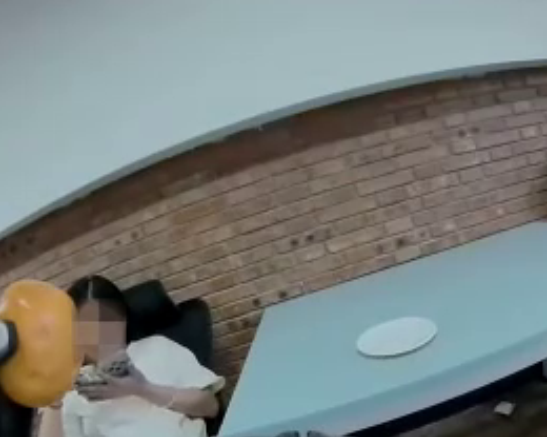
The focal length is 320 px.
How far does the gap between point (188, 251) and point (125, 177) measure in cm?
40.7

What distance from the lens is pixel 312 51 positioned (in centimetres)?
110.9

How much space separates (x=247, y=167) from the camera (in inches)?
49.09

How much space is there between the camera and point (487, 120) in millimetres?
1185

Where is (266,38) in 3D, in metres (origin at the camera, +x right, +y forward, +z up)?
(-0.035, 1.120, 0.657)

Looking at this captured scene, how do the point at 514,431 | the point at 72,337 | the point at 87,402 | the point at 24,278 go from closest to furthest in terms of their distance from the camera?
1. the point at 72,337
2. the point at 87,402
3. the point at 514,431
4. the point at 24,278

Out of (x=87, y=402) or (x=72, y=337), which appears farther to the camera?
(x=87, y=402)

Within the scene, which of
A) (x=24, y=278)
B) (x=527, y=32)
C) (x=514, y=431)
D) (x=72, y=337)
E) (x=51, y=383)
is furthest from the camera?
(x=24, y=278)

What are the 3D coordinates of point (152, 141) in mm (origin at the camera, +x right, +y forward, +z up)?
(-435, 1137, 283)

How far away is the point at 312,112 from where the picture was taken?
1237 millimetres

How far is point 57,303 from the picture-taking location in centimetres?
22.0

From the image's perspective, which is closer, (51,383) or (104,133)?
(51,383)

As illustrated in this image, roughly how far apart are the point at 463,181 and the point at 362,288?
64.6 centimetres

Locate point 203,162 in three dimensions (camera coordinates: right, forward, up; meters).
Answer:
(-0.276, 1.260, 0.221)

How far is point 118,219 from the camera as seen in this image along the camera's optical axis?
4.193 feet

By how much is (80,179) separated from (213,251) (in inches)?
23.04

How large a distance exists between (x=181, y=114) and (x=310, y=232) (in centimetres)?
63.9

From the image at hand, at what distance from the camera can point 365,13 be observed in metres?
1.10

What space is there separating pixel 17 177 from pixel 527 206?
2168 mm

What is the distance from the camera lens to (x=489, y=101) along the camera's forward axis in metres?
1.19

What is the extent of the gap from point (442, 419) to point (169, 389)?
1.19 meters

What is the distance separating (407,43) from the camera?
3.574 feet

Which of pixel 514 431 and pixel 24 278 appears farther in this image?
pixel 24 278
